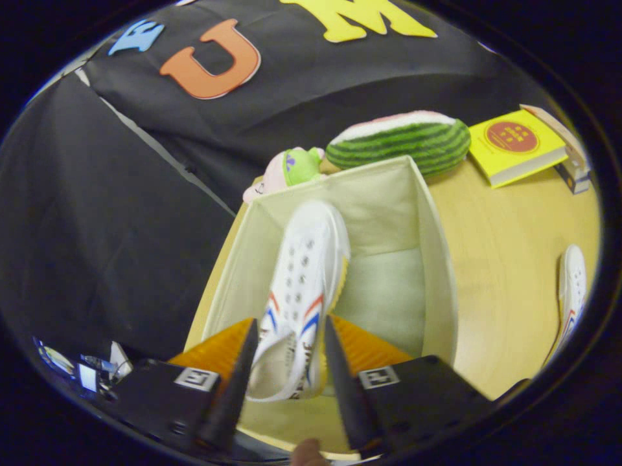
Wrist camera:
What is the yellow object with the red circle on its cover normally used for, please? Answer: Reading.
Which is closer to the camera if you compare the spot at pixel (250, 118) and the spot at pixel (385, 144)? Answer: spot at pixel (385, 144)
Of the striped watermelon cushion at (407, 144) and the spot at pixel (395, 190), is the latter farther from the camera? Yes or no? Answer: No.
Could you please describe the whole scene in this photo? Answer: A gripper with orange and black fingers is over a pale fabric bin, with a white shoe with red and blue stripes between its fingers. Around the bin are a watermelon-shaped plush, a pink and green soft toy, a yellow book and another white shoe. Behind them hangs dark fabric with large colourful letters on it.
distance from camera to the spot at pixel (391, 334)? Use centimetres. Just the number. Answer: 22.0
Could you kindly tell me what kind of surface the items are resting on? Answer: They are resting on a light, wood-coloured tabletop.
